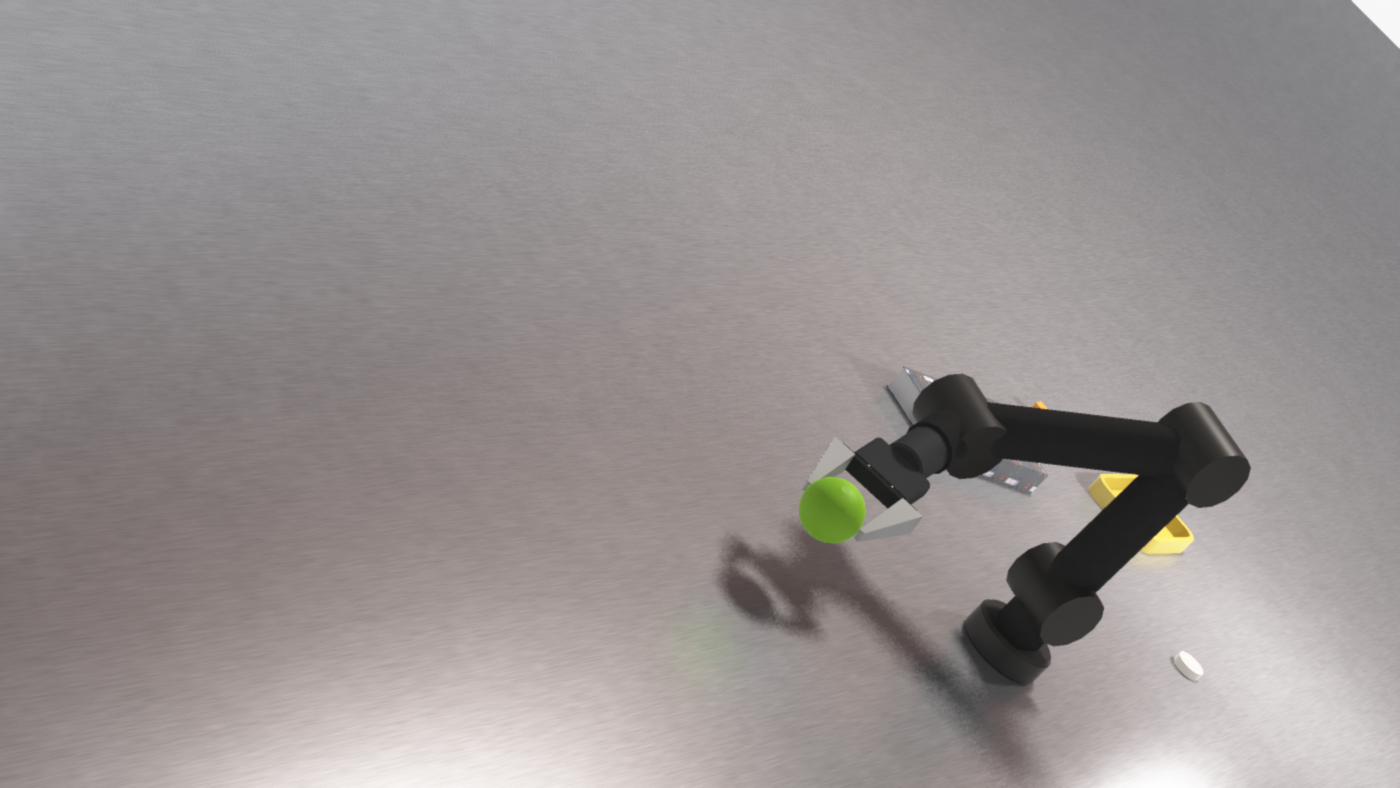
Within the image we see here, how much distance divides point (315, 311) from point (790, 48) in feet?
6.007

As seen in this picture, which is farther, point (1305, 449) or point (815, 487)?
point (1305, 449)

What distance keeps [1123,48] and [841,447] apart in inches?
120.47

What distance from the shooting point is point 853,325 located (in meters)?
4.217

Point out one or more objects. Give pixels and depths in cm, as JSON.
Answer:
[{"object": "cap", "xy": [1188, 666], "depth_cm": 407.2}]

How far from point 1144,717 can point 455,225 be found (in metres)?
1.007

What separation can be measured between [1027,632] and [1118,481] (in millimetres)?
752

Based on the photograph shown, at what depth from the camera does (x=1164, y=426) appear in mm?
3611

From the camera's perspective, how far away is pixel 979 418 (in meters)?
3.591

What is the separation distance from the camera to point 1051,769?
359.0cm

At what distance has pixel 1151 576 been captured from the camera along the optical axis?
4.262m

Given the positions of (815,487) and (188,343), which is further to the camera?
(815,487)

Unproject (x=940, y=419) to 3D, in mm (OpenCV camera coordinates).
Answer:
(260, 28, 3581)

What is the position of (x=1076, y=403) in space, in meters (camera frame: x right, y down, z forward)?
(0.521, 0.013, 4.584)

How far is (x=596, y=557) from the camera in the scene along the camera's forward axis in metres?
3.235

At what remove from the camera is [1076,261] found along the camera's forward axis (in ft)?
16.732

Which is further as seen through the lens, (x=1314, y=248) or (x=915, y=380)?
(x=1314, y=248)

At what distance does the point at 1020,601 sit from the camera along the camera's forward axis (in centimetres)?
369.3
